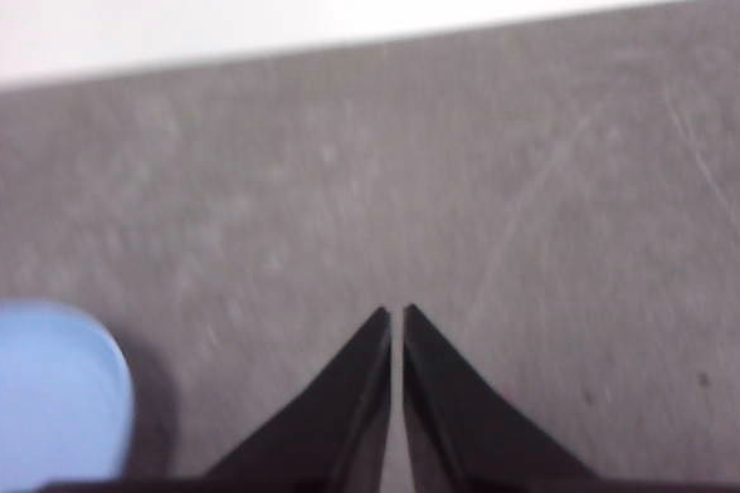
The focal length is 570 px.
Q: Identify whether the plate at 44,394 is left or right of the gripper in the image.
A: Left.
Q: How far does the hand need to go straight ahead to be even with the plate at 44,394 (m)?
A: The plate at 44,394: 0.125 m.
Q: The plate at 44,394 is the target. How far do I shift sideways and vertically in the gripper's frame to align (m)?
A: Shift 0.175 m to the left and 0.127 m down.
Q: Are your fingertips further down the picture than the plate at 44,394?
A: No.
